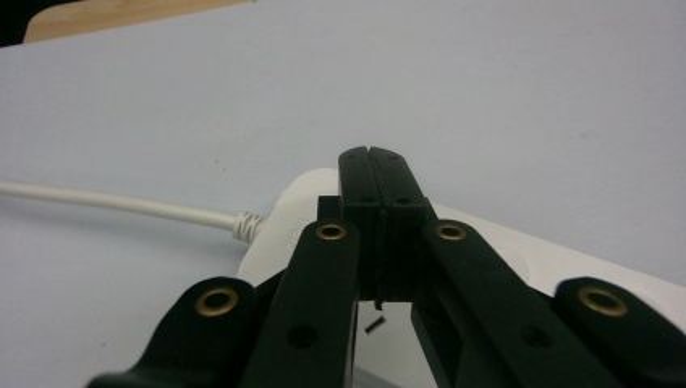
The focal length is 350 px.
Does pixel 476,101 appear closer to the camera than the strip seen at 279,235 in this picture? nope
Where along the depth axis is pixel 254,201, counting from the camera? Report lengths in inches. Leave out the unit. 7.1
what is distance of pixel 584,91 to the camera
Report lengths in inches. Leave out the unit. 8.6
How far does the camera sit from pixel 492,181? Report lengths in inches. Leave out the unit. 7.2
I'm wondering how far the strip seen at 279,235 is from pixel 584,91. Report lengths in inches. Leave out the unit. 8.2
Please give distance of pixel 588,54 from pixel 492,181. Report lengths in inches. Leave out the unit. 5.5
